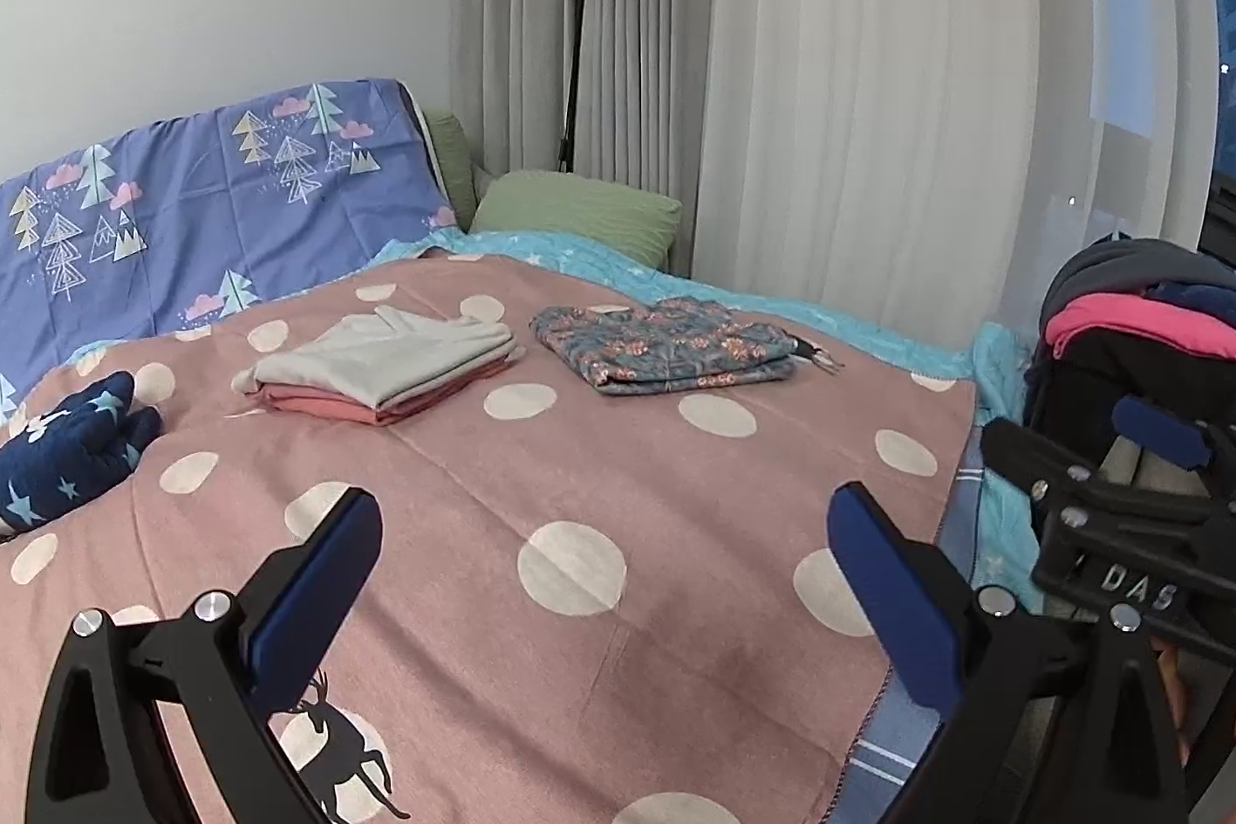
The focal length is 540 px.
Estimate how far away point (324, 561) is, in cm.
7.7
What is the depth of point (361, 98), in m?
1.183
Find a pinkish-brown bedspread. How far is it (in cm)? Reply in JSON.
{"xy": [607, 657], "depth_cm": 24.6}
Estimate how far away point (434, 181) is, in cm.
127.6
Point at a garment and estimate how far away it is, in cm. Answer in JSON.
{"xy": [680, 342], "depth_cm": 51.8}
